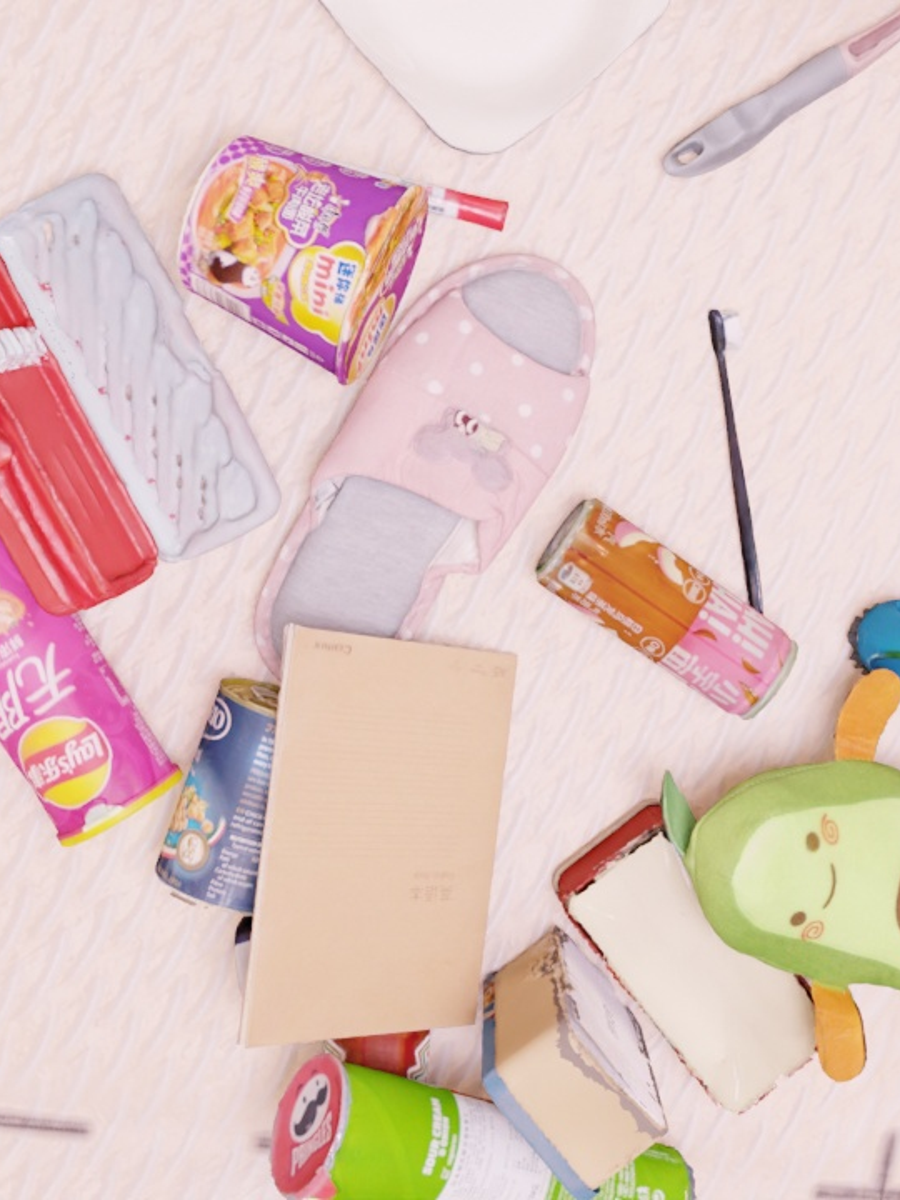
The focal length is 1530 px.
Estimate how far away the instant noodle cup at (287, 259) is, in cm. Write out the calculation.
Edge pixels: (185, 215), (404, 292)
Physical span parallel to the image plane: about 11.9 cm
Apparent span = sqrt((404 - 185)^2 + (292 - 215)^2) = 232 px
Depth = focal length * physical span / apparent span = 1530 * 11.9 / 232 = 78.5 cm
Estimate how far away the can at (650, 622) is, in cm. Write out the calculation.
Edge pixels: (556, 531), (781, 685)
Physical span parallel to the image plane: about 15.3 cm
Apparent span = sqrt((781 - 556)^2 + (685 - 531)^2) = 273 px
Depth = focal length * physical span / apparent span = 1530 * 15.3 / 273 = 85.7 cm
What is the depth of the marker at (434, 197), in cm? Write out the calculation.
Edge pixels: (326, 166), (507, 207)
Physical span parallel to the image plane: about 10.0 cm
Apparent span = sqrt((507 - 326)^2 + (207 - 166)^2) = 186 px
Depth = focal length * physical span / apparent span = 1530 * 10.0 / 186 = 82.3 cm
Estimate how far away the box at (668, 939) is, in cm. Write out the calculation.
Edge pixels: (593, 839), (784, 1080)
Physical span parallel to the image plane: about 17.6 cm
Apparent span = sqrt((784 - 593)^2 + (1080 - 839)^2) = 308 px
Depth = focal length * physical span / apparent span = 1530 * 17.6 / 308 = 87.4 cm
